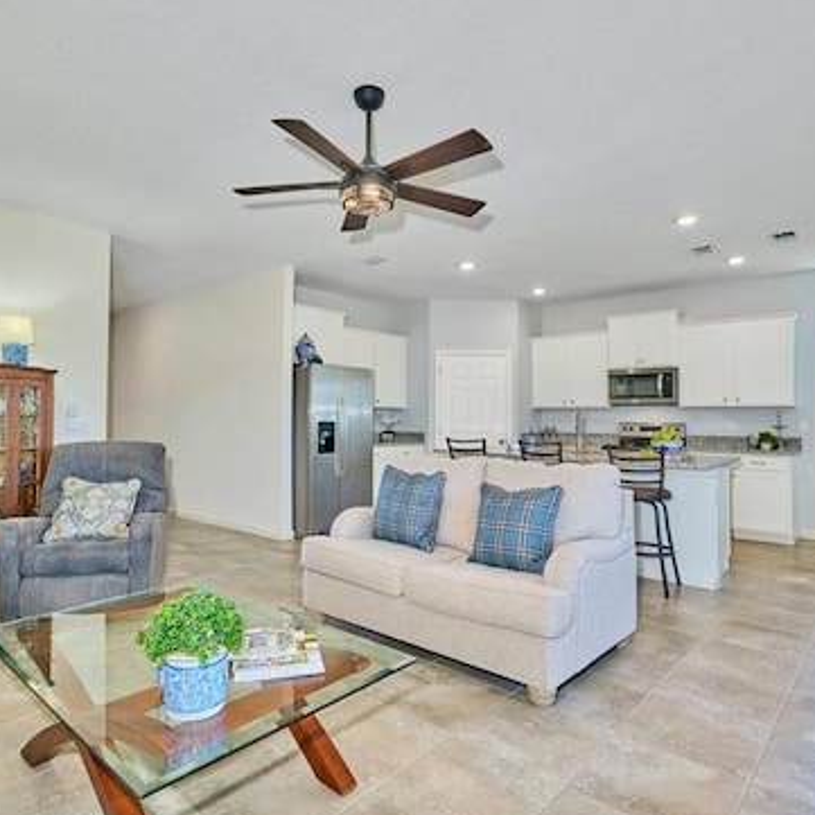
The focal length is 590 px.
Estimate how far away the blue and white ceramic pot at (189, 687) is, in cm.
163.2
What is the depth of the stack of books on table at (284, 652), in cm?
194.8
